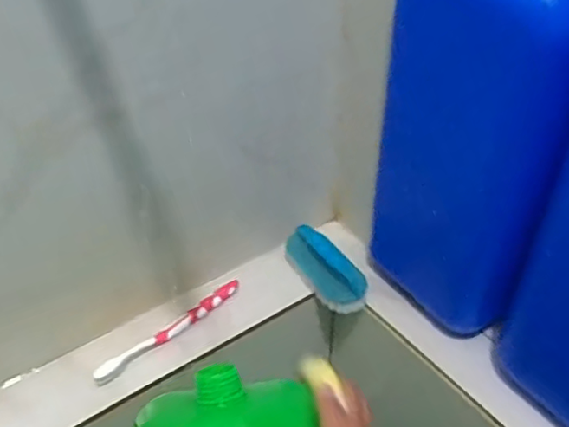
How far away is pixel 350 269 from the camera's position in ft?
2.16

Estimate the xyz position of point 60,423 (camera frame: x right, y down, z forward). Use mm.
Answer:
(-207, 198, 562)

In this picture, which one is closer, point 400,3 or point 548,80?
point 548,80

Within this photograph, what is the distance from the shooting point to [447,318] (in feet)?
2.01

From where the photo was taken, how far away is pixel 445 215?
1.865 ft

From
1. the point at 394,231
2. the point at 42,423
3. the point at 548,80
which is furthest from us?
the point at 394,231

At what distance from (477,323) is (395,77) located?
0.25 metres

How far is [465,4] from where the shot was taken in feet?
1.50

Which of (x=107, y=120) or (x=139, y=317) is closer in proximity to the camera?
(x=107, y=120)

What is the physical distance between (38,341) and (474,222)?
42.8 centimetres

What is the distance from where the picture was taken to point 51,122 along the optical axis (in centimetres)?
49.5

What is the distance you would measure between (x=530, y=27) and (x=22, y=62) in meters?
0.36

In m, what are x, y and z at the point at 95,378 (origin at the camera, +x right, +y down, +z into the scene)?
(-0.181, 0.162, 0.586)

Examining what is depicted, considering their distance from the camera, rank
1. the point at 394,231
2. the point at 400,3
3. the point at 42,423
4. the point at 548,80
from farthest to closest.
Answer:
the point at 394,231 > the point at 42,423 > the point at 400,3 > the point at 548,80

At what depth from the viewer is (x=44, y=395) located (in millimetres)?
586

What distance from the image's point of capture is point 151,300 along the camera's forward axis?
64.2 cm

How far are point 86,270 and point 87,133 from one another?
139 millimetres

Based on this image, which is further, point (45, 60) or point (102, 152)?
point (102, 152)

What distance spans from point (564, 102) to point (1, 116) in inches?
16.34

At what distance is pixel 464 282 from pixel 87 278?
36.4 centimetres

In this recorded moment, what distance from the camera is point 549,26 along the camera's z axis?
41.1 cm

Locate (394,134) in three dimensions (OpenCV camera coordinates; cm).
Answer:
(10.7, -7.4, 58.1)

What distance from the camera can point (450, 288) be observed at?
1.952 ft
